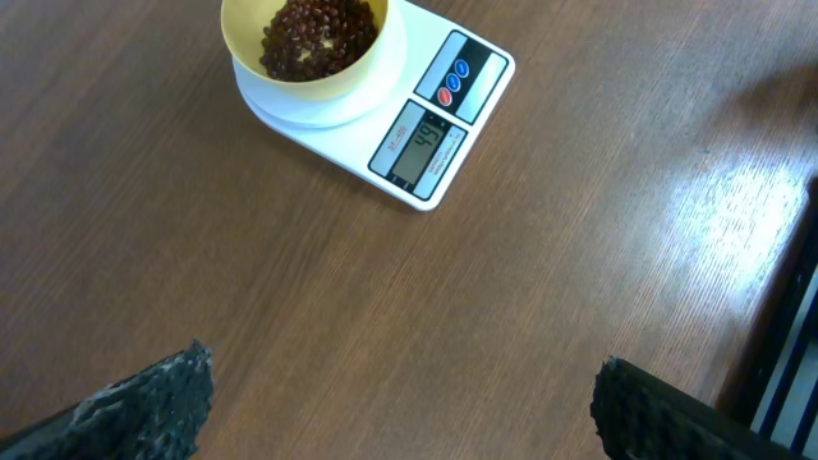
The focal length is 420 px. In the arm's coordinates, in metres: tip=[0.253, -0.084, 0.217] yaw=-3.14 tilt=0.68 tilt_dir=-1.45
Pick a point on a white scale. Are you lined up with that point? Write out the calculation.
White scale: pixel (396, 132)
Going straight down, the gripper lands at: (435, 339)
Error right in the image ~ -0.030 m
Error up in the image ~ 0.161 m
Image right, in the arm's axes = (cos(yaw), sin(yaw)) = (cos(-3.14), sin(-3.14)) = (-1.000, -0.002)
Image up, in the arm's axes = (-sin(yaw), cos(yaw)) = (0.002, -1.000)
Move = error right * image right + error up * image up = -0.030 * (-1.000, -0.002) + 0.161 * (0.002, -1.000) = (0.030, -0.161) m
Goal = tip + move = (0.253, -0.084) + (0.030, -0.161) = (0.283, -0.245) m
Length of the move = sqrt(0.030**2 + (-0.161)**2) = 0.164 m
Lined up (within 0.02 m)? 0.164 >= 0.02, so no
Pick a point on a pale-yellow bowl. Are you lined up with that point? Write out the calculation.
Pale-yellow bowl: pixel (239, 36)
Going straight down, the gripper lands at: (435, 339)
Error right in the image ~ -0.141 m
Error up in the image ~ 0.215 m
Image right, in the arm's axes = (cos(yaw), sin(yaw)) = (cos(-3.14), sin(-3.14)) = (-1.000, -0.002)
Image up, in the arm's axes = (-sin(yaw), cos(yaw)) = (0.002, -1.000)
Move = error right * image right + error up * image up = -0.141 * (-1.000, -0.002) + 0.215 * (0.002, -1.000) = (0.141, -0.215) m
Goal = tip + move = (0.253, -0.084) + (0.141, -0.215) = (0.394, -0.299) m
Length of the move = sqrt(0.141**2 + (-0.215)**2) = 0.257 m
Lined up (within 0.02 m)? 0.257 >= 0.02, so no
